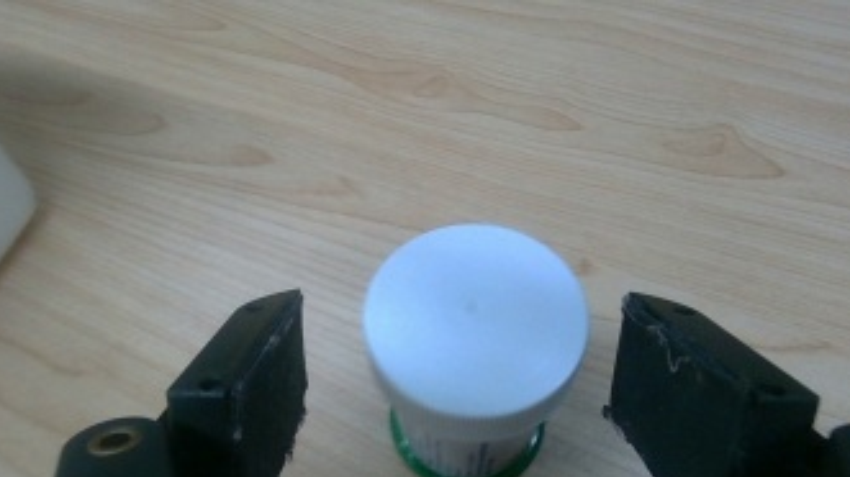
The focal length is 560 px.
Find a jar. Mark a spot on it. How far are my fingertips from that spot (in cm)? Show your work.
Where the fingertips would meet: at (448, 350), depth ≈ 11.2 cm
Jar: at (471, 352), depth ≈ 9.5 cm
Ahead = object depth − fingertip depth = 9.5 − 11.2 = -1.7 cm
Right of the fingertips ≈ 0.3 cm
Down from the fingertips ≈ -0.1 cm
Total distance = √(ahead² + right² + down²) = √((-1.7)² + 0.3² + (-0.1)²) = 1.7 cm
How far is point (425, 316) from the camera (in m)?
0.10
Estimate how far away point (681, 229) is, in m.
0.17
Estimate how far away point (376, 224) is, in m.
0.18
